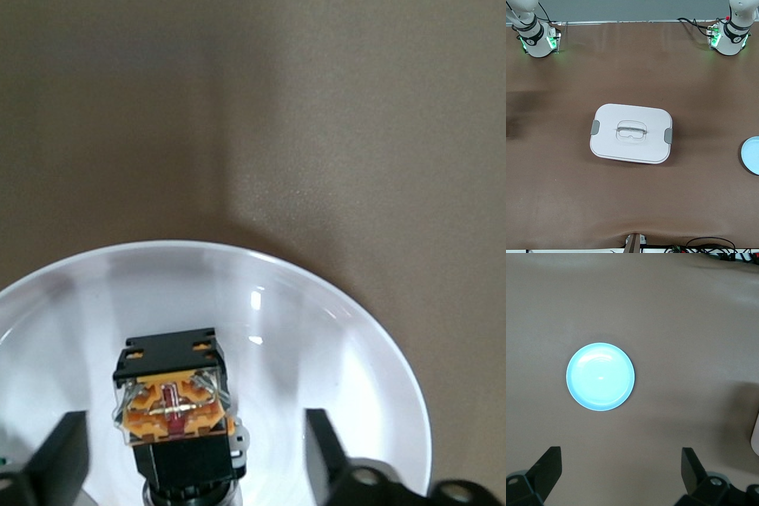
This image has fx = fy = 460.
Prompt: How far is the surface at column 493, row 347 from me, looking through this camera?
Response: 18.0 centimeters.

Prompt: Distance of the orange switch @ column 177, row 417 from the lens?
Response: 14.0 centimeters.

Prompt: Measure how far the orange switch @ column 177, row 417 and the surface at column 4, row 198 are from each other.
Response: 9.0 centimeters.

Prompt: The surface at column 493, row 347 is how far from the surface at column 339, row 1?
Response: 13.6 centimeters.

